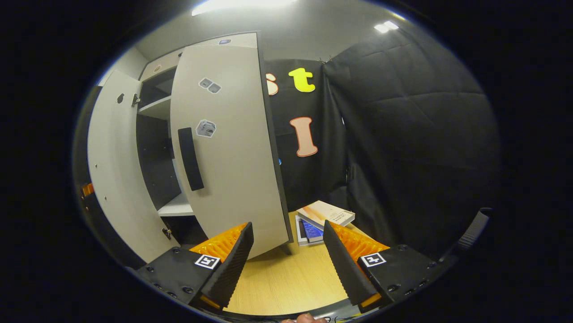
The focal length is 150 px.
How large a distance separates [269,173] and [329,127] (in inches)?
30.62

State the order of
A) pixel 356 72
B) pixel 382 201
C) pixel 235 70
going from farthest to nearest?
pixel 382 201, pixel 356 72, pixel 235 70

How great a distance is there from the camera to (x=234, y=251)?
8.4 cm

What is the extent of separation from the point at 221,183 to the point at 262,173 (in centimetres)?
11.6

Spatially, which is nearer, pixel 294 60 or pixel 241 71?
pixel 241 71

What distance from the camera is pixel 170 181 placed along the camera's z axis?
0.518 m

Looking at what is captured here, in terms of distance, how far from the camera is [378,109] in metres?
0.615

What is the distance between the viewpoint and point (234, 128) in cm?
33.1

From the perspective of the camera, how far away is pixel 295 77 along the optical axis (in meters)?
0.873

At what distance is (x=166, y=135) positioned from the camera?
0.525 m

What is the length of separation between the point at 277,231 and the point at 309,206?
36.3 centimetres

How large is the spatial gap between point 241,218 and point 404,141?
792 millimetres

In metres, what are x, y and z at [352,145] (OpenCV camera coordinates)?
(0.469, -0.158, 0.935)

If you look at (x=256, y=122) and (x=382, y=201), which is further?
(x=382, y=201)

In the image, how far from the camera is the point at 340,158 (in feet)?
3.296

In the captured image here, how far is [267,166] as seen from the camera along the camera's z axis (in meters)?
0.384

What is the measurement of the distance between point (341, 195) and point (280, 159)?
57.9 cm

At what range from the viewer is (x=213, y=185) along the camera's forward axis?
12.83 inches

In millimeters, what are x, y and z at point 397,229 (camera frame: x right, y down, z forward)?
(714, 477, 623)

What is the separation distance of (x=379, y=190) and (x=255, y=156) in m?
0.833

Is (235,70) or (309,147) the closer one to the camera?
(235,70)

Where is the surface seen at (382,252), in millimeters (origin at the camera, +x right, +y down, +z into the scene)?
(64, 67, 63)

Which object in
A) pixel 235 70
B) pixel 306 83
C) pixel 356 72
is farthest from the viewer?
pixel 306 83
